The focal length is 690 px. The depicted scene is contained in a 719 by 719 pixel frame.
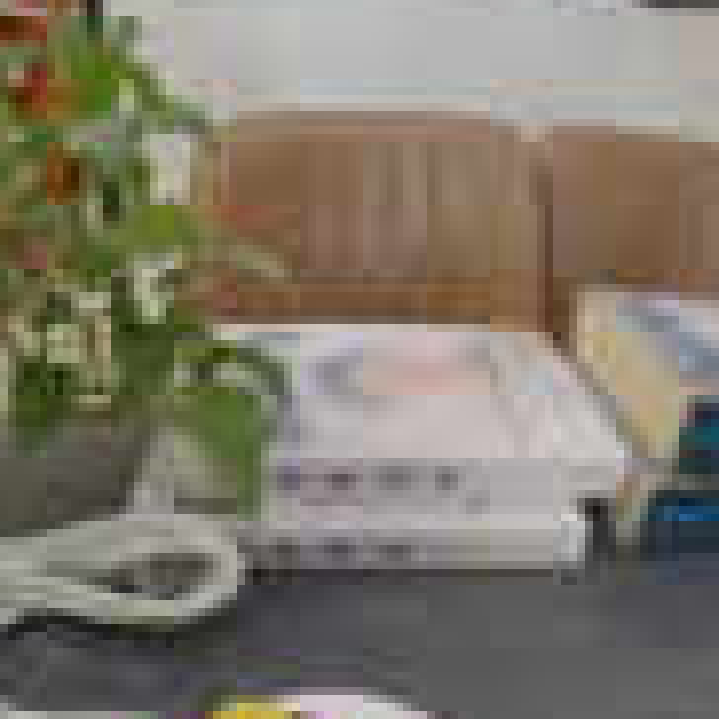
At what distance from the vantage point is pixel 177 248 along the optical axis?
31.0cm

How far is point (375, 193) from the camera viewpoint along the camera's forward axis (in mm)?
780

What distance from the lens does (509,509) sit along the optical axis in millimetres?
307

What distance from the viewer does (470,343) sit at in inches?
16.23

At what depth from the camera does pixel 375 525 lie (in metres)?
0.296

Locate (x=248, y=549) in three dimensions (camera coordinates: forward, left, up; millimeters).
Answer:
(293, 47, -83)

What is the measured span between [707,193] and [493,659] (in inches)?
34.98

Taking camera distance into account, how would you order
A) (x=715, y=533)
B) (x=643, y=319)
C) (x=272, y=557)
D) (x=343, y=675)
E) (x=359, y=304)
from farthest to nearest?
1. (x=359, y=304)
2. (x=643, y=319)
3. (x=715, y=533)
4. (x=272, y=557)
5. (x=343, y=675)

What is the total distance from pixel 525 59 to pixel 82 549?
4.213 ft

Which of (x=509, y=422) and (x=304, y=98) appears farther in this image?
(x=304, y=98)

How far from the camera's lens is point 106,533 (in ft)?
0.855

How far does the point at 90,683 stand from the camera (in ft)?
0.761

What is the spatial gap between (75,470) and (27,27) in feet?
12.534

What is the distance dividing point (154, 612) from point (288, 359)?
0.567 feet

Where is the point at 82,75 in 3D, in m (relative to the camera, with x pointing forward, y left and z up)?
(0.284, 0.121, 0.137)

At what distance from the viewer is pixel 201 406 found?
10.79 inches

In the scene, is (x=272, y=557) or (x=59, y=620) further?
(x=272, y=557)

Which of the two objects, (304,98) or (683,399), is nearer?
(683,399)

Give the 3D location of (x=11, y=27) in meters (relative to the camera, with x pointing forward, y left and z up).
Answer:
(3.063, 1.742, 1.867)

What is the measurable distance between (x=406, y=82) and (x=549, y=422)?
3.546 feet

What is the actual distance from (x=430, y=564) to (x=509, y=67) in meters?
1.198

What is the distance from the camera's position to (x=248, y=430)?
0.891 feet

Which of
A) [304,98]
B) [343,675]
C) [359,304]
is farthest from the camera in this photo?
[304,98]
